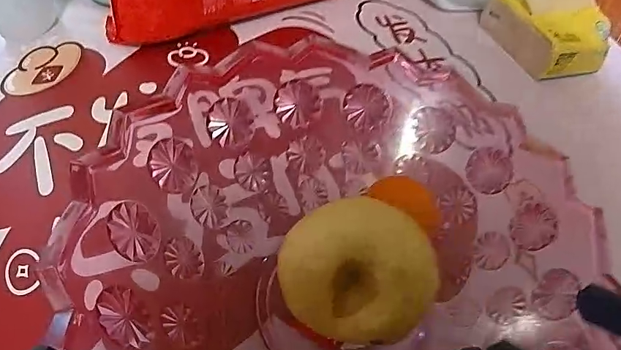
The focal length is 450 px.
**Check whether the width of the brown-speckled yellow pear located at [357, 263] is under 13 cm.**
yes

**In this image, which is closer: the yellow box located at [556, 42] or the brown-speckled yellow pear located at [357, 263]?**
brown-speckled yellow pear

